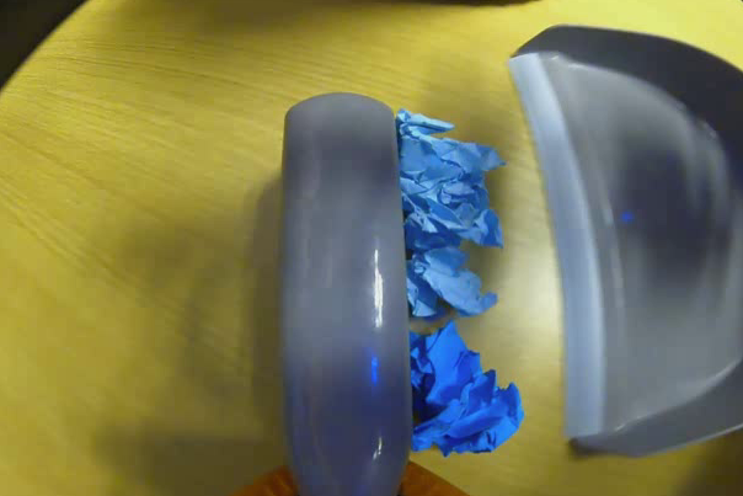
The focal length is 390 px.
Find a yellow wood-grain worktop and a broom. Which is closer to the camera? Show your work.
Yellow wood-grain worktop: at (117, 243), depth ≈ 16.2 cm
Broom: at (343, 303), depth ≈ 10.9 cm
Comparison: 10.9 < 16.2
Answer: broom
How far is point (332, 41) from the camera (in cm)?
16.6
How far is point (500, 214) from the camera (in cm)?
15.9
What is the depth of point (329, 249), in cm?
11.3
